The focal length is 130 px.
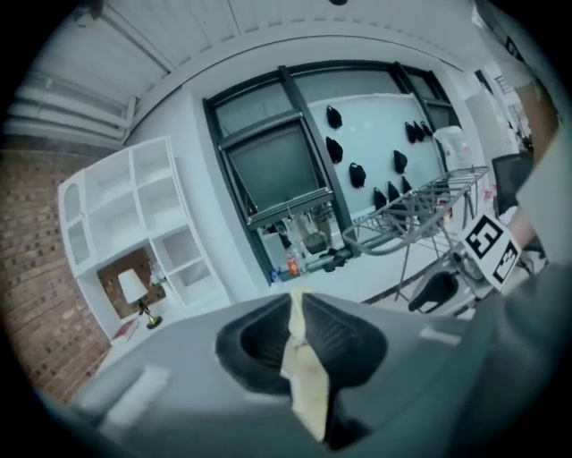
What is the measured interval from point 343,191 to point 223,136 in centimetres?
141.9

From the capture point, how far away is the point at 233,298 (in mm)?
1031

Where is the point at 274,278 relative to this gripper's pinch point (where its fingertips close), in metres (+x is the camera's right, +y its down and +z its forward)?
(-0.179, 0.470, 1.173)

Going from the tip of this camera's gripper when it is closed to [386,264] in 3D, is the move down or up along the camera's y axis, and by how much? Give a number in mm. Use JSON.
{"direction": "down", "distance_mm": 270}

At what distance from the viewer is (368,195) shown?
123.5 cm

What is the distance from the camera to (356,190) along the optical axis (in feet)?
4.04

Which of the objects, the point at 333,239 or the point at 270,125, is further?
the point at 333,239

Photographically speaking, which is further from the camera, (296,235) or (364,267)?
(296,235)

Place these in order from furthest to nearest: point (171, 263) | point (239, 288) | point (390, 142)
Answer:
point (390, 142) → point (239, 288) → point (171, 263)

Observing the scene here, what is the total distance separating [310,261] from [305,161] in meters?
1.04

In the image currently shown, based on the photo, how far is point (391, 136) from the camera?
111.4cm

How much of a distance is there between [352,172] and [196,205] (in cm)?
138.2

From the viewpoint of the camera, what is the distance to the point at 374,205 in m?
1.25

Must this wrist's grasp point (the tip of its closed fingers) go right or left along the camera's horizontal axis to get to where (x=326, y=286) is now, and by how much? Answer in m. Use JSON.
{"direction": "right", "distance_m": 0.284}

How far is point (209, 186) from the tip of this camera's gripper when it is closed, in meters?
1.06

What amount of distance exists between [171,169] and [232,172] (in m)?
0.59

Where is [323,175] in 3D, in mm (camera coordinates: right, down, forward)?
(272, -443, 1128)

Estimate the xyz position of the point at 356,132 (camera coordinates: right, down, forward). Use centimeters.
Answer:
(64.7, -94.3, 112.8)

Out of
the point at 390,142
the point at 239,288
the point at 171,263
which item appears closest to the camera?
the point at 171,263

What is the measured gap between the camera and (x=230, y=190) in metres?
1.13

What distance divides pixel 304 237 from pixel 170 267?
1222 mm

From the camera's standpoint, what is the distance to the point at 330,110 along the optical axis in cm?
106.2

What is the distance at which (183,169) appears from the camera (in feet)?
2.85

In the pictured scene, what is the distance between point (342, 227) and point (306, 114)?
1.11 metres

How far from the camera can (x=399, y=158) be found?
3.515ft

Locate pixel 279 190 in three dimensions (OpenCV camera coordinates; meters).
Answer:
(-0.136, -0.386, 1.411)
